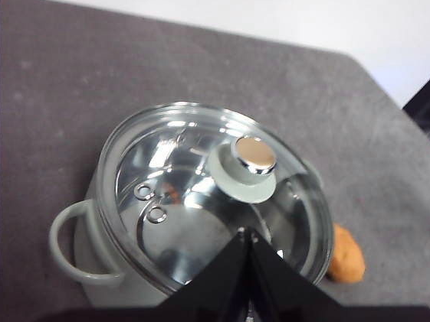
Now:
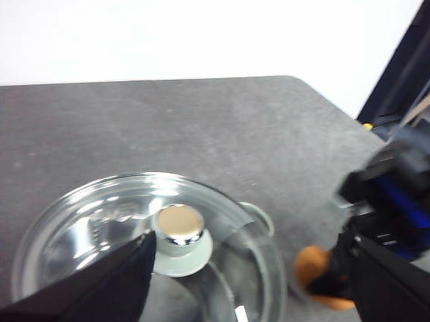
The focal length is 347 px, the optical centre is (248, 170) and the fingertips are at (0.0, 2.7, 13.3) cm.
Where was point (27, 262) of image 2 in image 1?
[109, 158]
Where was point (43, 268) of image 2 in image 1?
[120, 167]
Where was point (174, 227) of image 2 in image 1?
[250, 155]
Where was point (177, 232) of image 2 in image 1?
[252, 161]
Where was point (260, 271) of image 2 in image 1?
[308, 220]
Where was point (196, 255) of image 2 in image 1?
[261, 188]
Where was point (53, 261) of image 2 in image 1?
[129, 165]
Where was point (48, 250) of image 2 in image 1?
[127, 153]
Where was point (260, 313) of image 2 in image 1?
[304, 256]
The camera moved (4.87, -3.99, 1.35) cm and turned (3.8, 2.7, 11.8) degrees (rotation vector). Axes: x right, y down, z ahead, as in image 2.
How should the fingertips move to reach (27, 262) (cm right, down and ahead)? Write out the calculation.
In image 1: (109, 158)
Lens distortion: small
Corrected for the turn = (109, 158) rotated by (-3.8, -2.7, -11.8) degrees = (92, 212)
Parallax in x = 92 - 27 = 65 px
Pixels from centre = 92 - 248 = -156 px
Depth = (focal length * move right - pixels from centre * move ahead) / parallax = (347 * 4.87 - (-156) * 1.35) / 65 = (1689.89 - (-210.6)) / 65 = 1900.49 / 65 = 29.2 cm
Right of the camera ~ -18.4 cm
Down from the camera ~ 7.8 cm
Offset = (right, down, depth) - fingertips = (-18.4, 7.8, 29.2) - (0.0, 2.7, 13.3) = (-18.4, 5.1, 15.9) cm
Is that point where the fingertips would close? no
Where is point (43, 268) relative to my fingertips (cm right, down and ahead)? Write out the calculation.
In image 1: (120, 167)
Lens distortion: small
Corrected for the turn = (120, 167) rotated by (-3.8, -2.7, -11.8) degrees = (105, 219)
Parallax in x = 105 - 43 = 62 px
Pixels from centre = 105 - 248 = -143 px
Depth = (focal length * move right - pixels from centre * move ahead) / parallax = (347 * 4.87 - (-143) * 1.35) / 62 = (1689.89 - (-193.05)) / 62 = 1882.94 / 62 = 30.4 cm
Right of the camera ~ -17.8 cm
Down from the camera ~ 8.5 cm
Offset = (right, down, depth) - fingertips = (-17.8, 8.5, 30.4) - (0.0, 2.7, 13.3) = (-17.8, 5.8, 17.1) cm
Is that point where the fingertips would close? no
